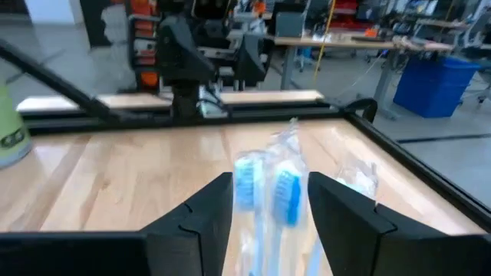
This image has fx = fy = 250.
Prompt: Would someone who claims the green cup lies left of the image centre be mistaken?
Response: No.

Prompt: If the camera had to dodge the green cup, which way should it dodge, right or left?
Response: Right.

